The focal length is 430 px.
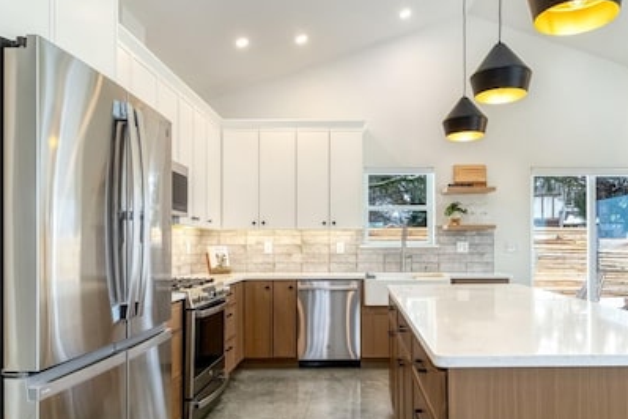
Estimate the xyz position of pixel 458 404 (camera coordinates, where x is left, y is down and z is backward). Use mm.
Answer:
(-386, 518, -1053)

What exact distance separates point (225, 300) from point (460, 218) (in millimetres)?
2760

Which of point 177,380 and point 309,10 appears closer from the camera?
point 177,380

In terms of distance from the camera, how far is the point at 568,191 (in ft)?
15.7

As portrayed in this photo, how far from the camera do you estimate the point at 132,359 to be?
5.48 feet

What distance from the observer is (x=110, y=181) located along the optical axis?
154 cm

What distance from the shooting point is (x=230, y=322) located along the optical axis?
3.78 meters

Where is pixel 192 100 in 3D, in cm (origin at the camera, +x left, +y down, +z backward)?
(103, -93, -399)

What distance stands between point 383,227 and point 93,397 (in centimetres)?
387

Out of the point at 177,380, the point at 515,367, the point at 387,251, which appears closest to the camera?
the point at 515,367

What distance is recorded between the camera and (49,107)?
132cm

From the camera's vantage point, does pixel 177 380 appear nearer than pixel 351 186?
Yes

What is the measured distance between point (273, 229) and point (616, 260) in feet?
13.4

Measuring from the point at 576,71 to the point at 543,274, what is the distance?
94.8 inches

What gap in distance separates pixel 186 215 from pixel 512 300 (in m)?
2.59

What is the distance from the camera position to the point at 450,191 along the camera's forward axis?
183 inches

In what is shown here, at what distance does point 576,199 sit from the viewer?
4778 millimetres

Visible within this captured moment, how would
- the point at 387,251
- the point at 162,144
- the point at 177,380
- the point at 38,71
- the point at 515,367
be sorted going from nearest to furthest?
the point at 515,367
the point at 38,71
the point at 162,144
the point at 177,380
the point at 387,251

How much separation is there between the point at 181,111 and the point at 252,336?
7.15ft

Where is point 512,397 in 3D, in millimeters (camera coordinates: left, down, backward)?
(-532, 505, -1047)

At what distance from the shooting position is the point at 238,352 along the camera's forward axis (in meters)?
4.05

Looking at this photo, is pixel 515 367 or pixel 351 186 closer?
pixel 515 367

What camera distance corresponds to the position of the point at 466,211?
15.7 ft
